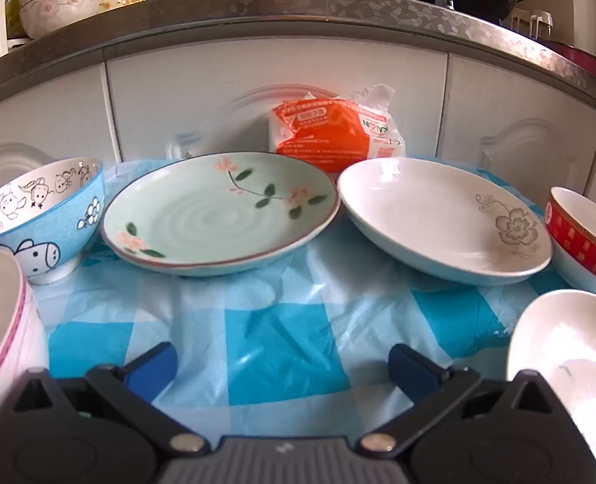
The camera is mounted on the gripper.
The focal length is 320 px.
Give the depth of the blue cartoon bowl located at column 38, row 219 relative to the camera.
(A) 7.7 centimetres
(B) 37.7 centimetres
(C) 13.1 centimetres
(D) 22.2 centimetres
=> (C)
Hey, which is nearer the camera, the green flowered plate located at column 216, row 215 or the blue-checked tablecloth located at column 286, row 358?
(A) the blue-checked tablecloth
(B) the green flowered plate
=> (A)
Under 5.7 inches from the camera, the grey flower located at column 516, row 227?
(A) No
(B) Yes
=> (A)
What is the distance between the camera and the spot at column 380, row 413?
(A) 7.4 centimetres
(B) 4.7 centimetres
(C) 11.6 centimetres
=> (C)
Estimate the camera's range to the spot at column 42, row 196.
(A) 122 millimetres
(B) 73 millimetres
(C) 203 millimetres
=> (C)
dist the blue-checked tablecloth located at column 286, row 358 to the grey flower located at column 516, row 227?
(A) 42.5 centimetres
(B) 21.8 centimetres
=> (B)
